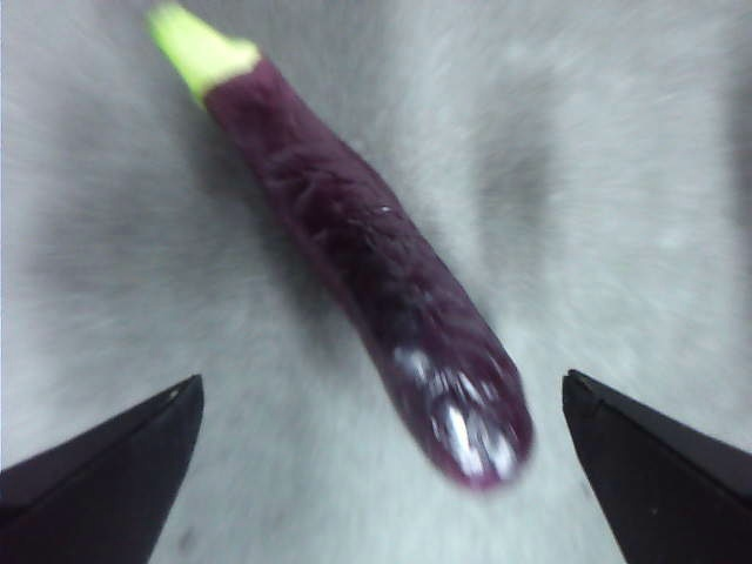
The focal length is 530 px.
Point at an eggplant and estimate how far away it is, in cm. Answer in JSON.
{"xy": [364, 264], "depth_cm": 16.4}
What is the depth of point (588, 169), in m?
0.223
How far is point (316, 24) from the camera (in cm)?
19.6
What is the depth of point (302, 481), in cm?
19.1
